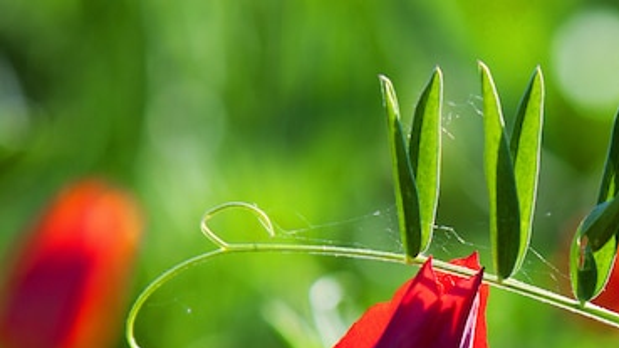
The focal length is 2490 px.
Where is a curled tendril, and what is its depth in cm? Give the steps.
Pixel: (239, 249)
Endpoints: (128, 313), (467, 269)
Span in pixels = √((467 − 128)² + (313 − 269)²) = 342 px
Actual span ≈ 3.2 cm
Distance from the camera = focal length × actual span ÷ span in pixels = 2490 × 3.2 ÷ 342 = 23.3 cm
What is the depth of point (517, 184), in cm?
24.3
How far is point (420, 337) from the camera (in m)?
0.229
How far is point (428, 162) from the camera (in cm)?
24.3
